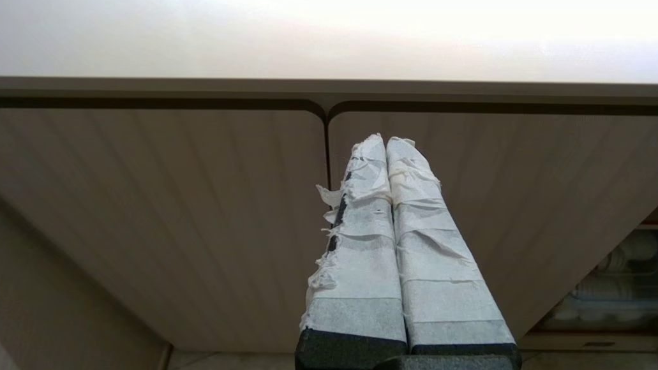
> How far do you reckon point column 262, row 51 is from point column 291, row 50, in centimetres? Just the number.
2.6
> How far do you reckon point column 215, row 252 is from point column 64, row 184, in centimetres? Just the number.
20.9
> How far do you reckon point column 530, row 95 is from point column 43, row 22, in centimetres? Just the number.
47.2
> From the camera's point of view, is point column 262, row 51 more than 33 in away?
No
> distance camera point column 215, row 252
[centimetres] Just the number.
60.7
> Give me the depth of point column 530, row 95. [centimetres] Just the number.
34.9
